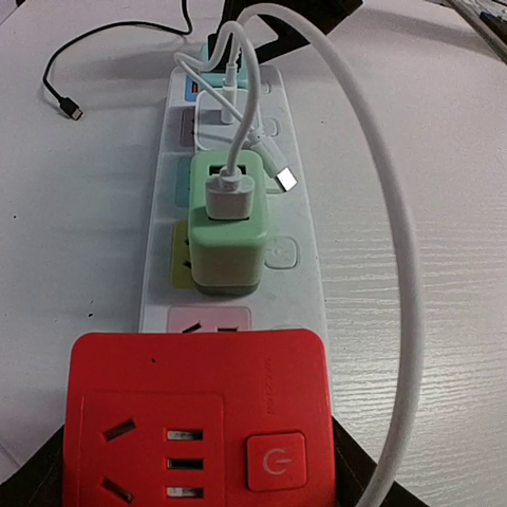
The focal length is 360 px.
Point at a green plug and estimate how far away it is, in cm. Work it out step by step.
Position in the image: (226, 247)
Edge pixels: (188, 223), (267, 223)
Size in pixels = 267 - 188 = 79 px
True size ≈ 2.7 cm
Depth = focal length · true size / size in pixels = 360 · 2.7 / 79 = 12.3 cm
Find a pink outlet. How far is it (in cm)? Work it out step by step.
Position in the image: (186, 319)
Edge pixels: (168, 319), (249, 319)
Size in pixels = 249 - 168 = 81 px
True size ≈ 3.3 cm
Depth = focal length · true size / size in pixels = 360 · 3.3 / 81 = 14.7 cm
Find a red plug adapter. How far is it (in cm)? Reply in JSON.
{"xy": [214, 419], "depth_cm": 7.2}
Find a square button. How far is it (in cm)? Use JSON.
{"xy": [276, 456], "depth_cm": 6.6}
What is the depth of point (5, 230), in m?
0.21
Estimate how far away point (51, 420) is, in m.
0.15
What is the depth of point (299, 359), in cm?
7.8
